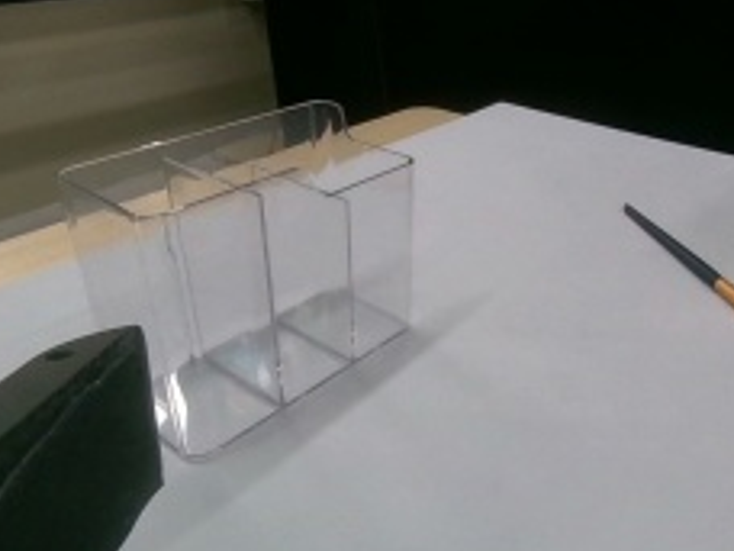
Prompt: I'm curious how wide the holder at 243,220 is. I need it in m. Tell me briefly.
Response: The real-world width of the holder at 243,220 is close to 0.130m.

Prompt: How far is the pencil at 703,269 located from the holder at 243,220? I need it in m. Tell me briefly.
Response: As the crow flies, the pencil at 703,269 to the holder at 243,220 is 0.263m.

